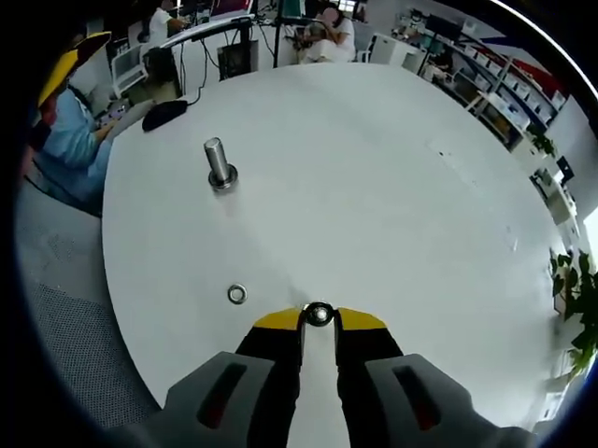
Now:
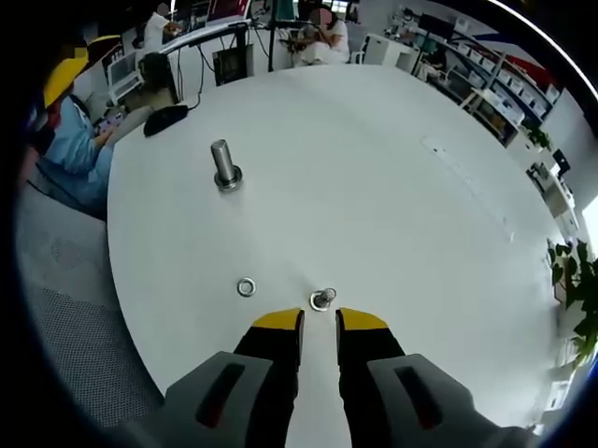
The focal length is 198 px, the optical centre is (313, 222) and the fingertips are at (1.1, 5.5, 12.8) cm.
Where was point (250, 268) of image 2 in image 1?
[242, 273]
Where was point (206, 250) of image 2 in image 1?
[199, 253]
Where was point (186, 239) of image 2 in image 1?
[178, 241]
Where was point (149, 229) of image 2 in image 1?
[142, 228]
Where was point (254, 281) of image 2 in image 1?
[245, 288]
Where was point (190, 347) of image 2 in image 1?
[181, 352]
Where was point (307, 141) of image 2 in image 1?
[308, 140]
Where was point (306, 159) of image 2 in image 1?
[305, 159]
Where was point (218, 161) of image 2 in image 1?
[211, 159]
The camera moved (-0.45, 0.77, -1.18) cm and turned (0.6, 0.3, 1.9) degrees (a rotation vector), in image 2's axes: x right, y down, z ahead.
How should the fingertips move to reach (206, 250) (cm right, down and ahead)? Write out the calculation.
In image 1: (199, 253)
Lens distortion: too large to triangulate
Depth ≈ 19.1 cm
Right of the camera ≈ -11.6 cm
Down from the camera ≈ 3.1 cm
Offset = (right, down, depth) − fingertips = (-11.6, 3.1, 19.1) − (1.1, 5.5, 12.8) = (-12.7, -2.4, 6.3) cm
Between the fingers? no
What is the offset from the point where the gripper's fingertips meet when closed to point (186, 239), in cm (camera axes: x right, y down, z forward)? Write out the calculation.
In image 1: (178, 241)
Lens distortion: too large to triangulate
Depth ≈ 19.3 cm
Right of the camera ≈ -14.6 cm
Down from the camera ≈ 1.9 cm
Offset = (right, down, depth) − fingertips = (-14.6, 1.9, 19.3) − (1.1, 5.5, 12.8) = (-15.7, -3.6, 6.5) cm
Between the fingers? no
